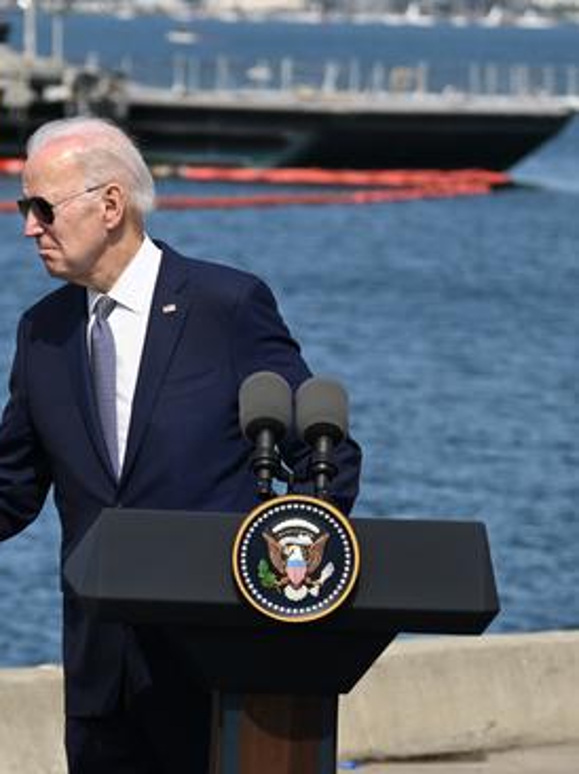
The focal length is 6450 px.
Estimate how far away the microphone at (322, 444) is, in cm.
1317.2
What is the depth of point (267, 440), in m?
13.40
